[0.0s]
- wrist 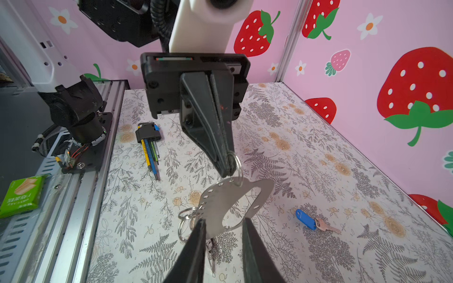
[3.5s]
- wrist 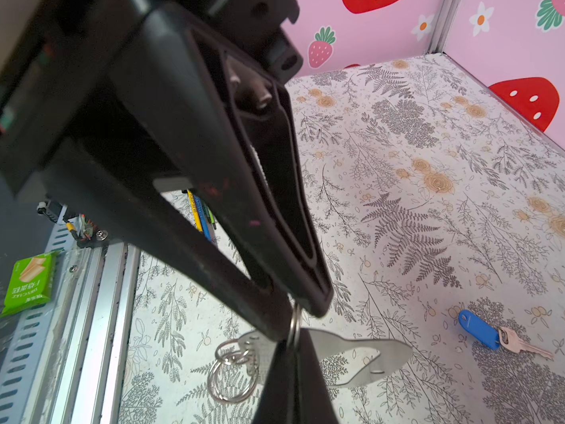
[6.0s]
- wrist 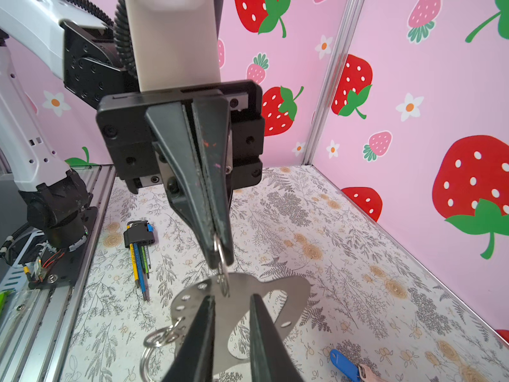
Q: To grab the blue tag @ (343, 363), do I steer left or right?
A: right
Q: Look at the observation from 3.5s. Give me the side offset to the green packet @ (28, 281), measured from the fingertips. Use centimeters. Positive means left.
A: 33.9
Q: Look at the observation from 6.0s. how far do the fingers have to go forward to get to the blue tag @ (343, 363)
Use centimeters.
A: 11.1
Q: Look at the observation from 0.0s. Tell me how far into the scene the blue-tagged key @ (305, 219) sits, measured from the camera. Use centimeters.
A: 32.9
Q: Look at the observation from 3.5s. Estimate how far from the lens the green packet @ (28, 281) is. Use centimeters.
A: 34.2
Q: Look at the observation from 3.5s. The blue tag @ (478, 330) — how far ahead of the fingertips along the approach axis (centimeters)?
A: 13.7
